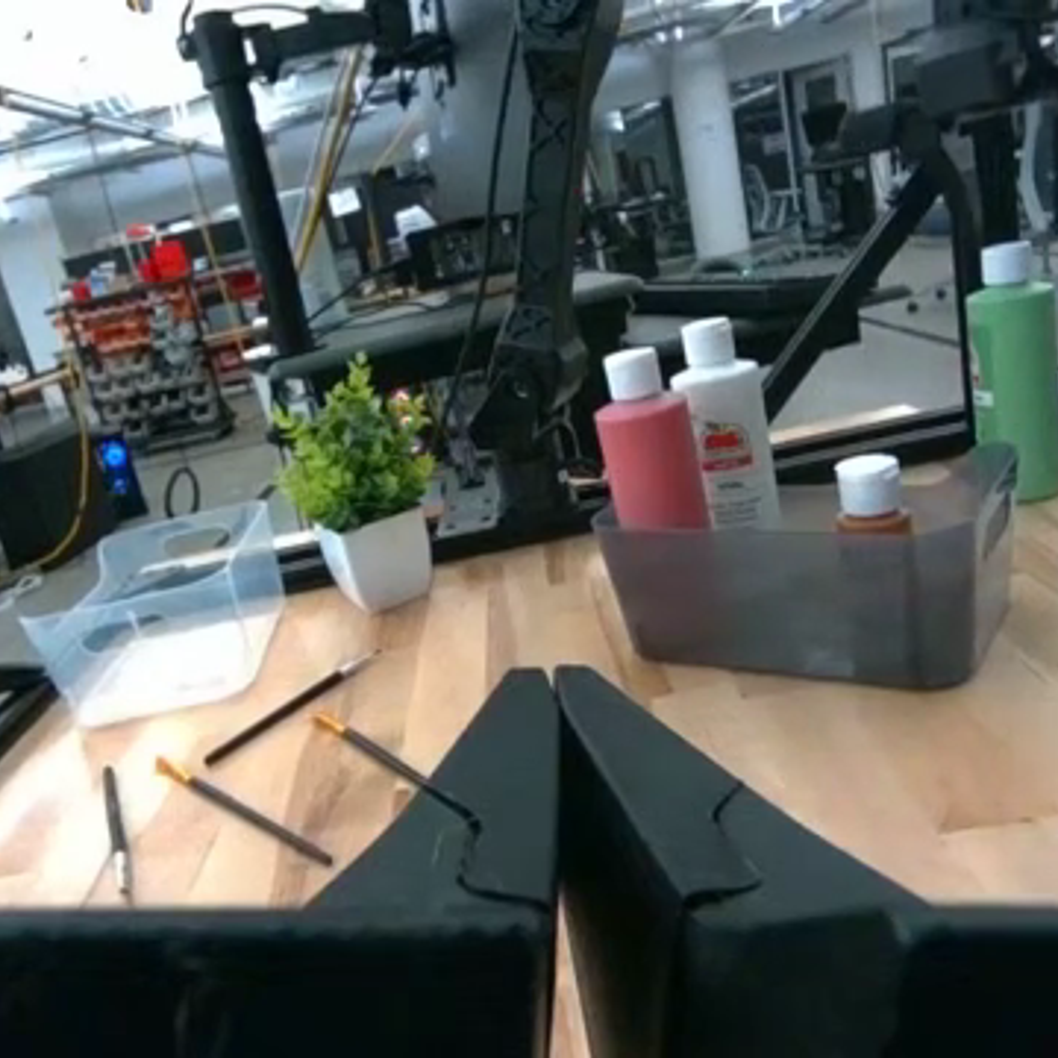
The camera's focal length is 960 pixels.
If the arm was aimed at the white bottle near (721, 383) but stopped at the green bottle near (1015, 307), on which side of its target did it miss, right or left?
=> Right.
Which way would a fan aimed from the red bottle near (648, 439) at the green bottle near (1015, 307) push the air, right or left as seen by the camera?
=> Right.
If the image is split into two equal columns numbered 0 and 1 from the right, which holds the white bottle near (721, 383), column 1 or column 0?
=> Column 0.
